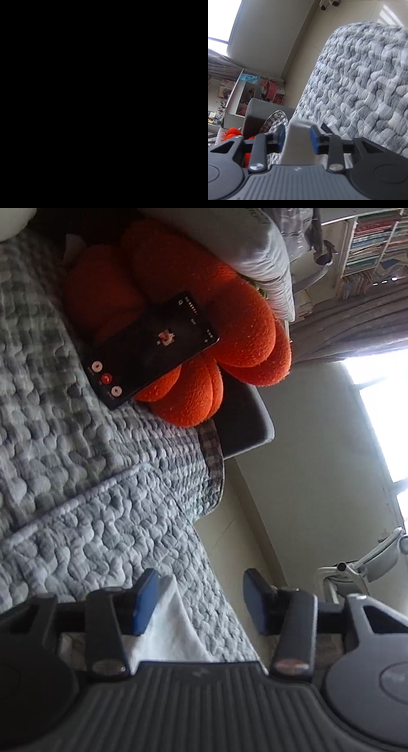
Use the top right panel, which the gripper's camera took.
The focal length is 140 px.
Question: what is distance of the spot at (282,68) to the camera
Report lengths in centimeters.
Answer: Approx. 216.3 centimeters.

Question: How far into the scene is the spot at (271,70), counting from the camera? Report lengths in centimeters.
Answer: Approx. 213.8 centimeters.

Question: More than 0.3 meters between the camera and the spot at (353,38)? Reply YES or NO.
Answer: NO.

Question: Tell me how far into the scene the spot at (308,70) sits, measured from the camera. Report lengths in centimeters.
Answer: Approx. 148.7 centimeters.

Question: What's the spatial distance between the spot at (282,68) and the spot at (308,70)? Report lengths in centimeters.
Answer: Approx. 81.9 centimeters.

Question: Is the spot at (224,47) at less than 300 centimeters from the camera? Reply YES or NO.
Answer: YES.

